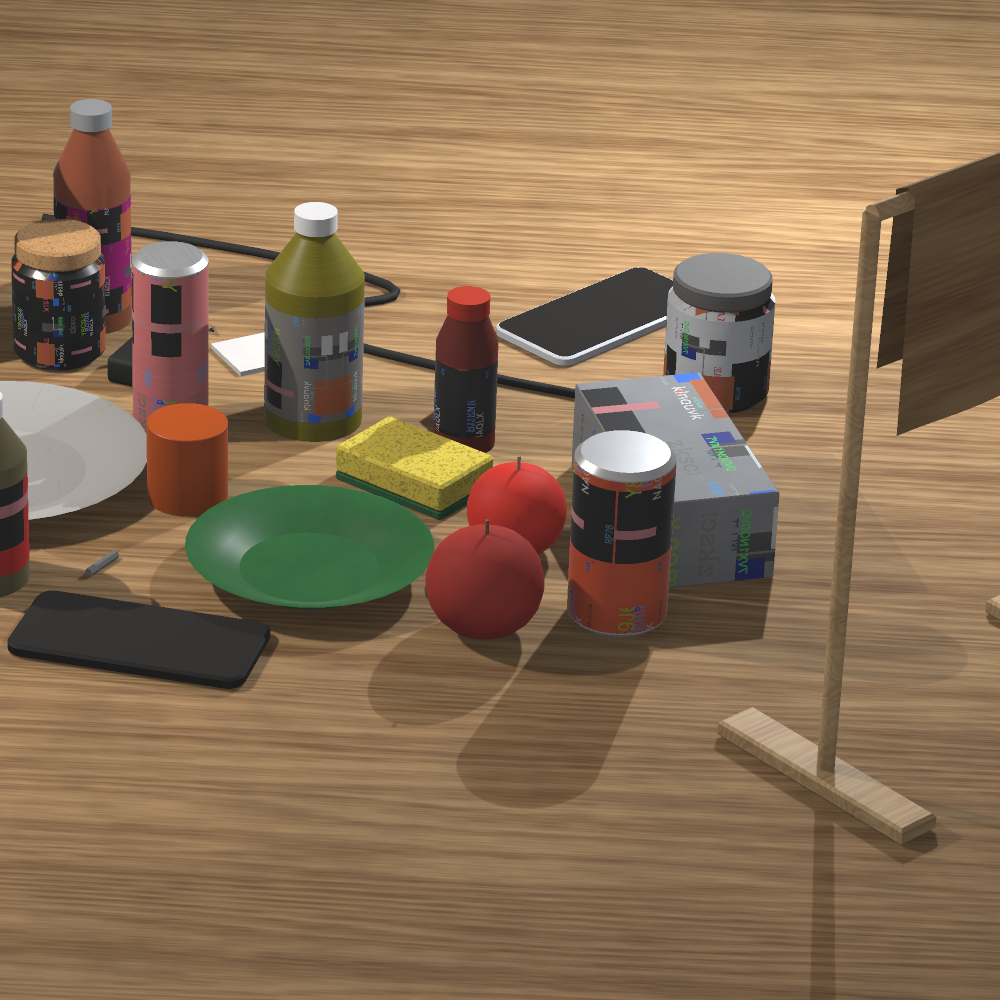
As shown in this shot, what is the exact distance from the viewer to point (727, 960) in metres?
2.435

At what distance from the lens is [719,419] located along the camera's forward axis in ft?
9.462

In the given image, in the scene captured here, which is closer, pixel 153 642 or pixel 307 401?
pixel 153 642

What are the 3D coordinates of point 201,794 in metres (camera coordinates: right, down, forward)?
(-0.182, 0.179, 2.570)

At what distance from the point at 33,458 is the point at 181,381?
116mm

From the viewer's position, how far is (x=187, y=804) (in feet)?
8.399

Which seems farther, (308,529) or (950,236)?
(308,529)

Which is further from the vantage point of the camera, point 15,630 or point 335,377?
point 335,377

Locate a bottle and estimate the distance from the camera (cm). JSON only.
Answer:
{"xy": [466, 371], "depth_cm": 293.0}

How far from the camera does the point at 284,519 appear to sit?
285.6 cm

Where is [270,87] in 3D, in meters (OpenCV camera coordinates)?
(-0.191, -0.344, 3.522)

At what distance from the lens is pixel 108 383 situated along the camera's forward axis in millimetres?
3042

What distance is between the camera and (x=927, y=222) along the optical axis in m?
2.445

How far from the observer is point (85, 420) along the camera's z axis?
2964 millimetres

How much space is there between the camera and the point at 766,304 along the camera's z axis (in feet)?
9.874

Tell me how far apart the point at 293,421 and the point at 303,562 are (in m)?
0.182

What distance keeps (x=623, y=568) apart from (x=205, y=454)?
0.317 meters

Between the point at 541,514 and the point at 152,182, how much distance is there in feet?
2.216

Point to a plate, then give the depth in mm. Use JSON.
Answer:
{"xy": [309, 546], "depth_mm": 2835}
